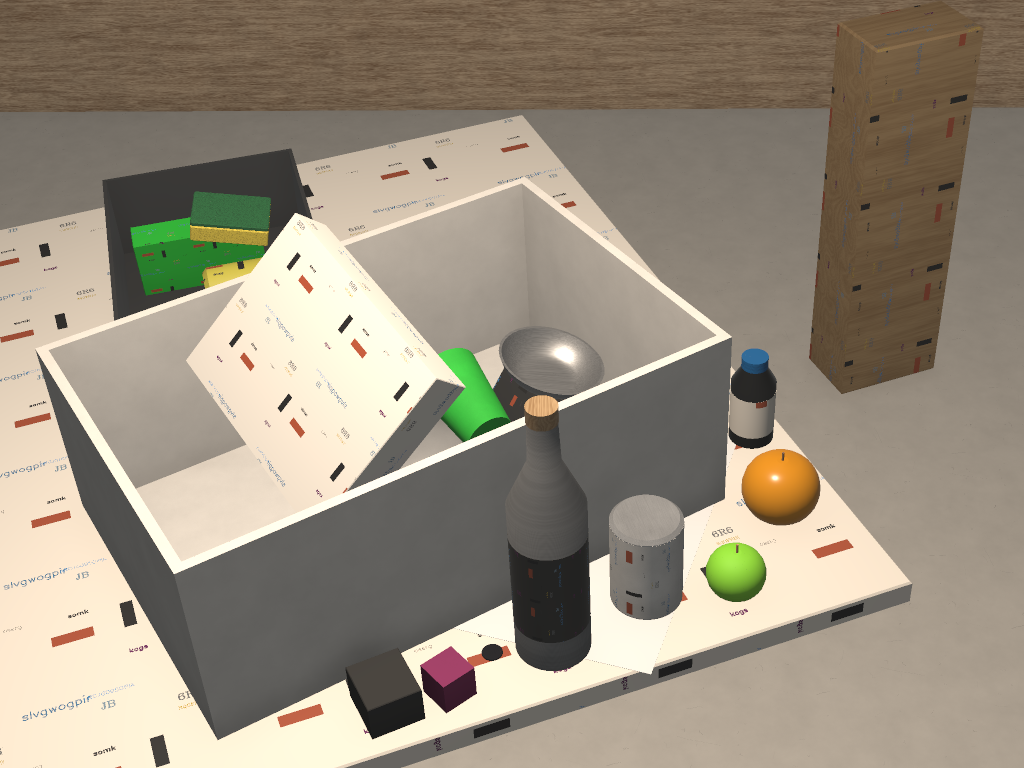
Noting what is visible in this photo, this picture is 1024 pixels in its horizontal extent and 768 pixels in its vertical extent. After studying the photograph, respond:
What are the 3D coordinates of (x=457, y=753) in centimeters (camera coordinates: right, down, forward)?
(-8.3, 56.5, 230.2)

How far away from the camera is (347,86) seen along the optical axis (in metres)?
3.971

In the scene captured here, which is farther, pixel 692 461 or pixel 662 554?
pixel 692 461

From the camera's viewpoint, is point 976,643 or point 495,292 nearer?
point 495,292

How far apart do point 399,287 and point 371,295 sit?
27.7 centimetres

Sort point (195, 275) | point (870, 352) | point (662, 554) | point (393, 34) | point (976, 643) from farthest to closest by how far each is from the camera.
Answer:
point (393, 34) → point (870, 352) → point (976, 643) → point (195, 275) → point (662, 554)

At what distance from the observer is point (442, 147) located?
2.324 metres

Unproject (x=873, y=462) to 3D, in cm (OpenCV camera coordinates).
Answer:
(66.8, 14.5, 278.4)

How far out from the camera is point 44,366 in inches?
61.17

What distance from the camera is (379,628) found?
1465 mm

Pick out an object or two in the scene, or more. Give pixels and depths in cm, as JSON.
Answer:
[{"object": "bottle", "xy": [548, 549], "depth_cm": 137.1}]

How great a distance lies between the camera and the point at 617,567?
1490 millimetres

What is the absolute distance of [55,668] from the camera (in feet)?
4.948

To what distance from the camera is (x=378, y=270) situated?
5.711 feet

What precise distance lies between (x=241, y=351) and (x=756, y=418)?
57.5cm

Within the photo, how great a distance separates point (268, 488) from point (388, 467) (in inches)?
11.29

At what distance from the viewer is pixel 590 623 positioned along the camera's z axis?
1476 millimetres

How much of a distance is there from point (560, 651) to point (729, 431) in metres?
0.400
